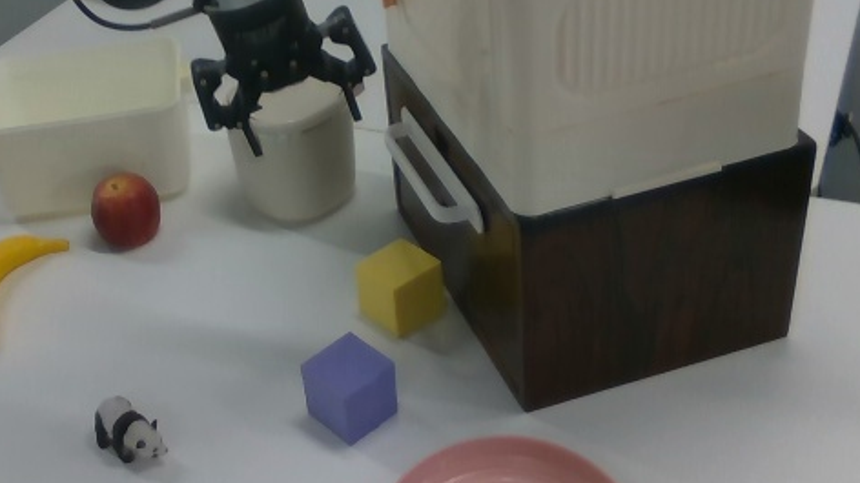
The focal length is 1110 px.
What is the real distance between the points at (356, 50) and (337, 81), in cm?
3.3
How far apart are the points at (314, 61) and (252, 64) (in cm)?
5.2
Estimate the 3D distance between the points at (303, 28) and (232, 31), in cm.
5.9
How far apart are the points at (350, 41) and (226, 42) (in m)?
0.104
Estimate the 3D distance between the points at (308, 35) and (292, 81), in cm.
4.6
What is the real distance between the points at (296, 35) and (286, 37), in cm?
0.9
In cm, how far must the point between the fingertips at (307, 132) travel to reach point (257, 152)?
4.7
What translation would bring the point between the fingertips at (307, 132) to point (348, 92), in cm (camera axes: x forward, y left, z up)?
-3.5, -3.5, 3.2
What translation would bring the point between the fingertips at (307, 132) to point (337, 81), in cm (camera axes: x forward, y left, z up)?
-4.6, -2.6, 4.0
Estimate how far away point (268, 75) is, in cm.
89.8
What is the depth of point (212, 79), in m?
0.909
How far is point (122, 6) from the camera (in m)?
0.736
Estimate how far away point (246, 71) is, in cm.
90.2
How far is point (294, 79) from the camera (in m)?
0.916
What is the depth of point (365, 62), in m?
0.916
